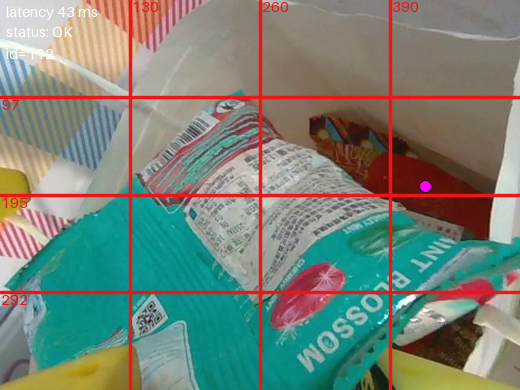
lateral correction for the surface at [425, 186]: Right.
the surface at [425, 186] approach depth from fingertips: 16.9 cm.
